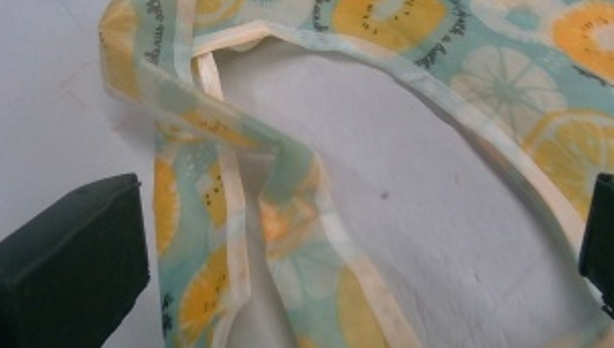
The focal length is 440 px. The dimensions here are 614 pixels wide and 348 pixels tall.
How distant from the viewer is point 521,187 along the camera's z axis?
0.492 ft

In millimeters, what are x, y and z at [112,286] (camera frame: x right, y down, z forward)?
(-34, 20, 79)

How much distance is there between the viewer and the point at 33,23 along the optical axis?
0.23m

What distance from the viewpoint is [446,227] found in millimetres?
149

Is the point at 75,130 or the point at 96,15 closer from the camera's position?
the point at 75,130

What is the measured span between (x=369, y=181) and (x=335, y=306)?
0.173ft

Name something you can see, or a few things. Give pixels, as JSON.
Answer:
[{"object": "twisted handle strap", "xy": [238, 170]}]

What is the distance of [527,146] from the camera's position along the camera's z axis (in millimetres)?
151

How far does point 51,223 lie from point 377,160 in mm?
116

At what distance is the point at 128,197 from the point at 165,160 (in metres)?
0.09

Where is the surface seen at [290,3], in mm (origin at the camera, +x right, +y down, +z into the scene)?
(-7, -76, 195)

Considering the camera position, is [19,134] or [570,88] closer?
[570,88]

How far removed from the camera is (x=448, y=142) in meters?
0.16

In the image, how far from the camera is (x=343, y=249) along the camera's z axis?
0.14 meters

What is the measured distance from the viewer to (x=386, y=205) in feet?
0.51

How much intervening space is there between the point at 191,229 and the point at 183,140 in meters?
0.04

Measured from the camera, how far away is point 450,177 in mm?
157
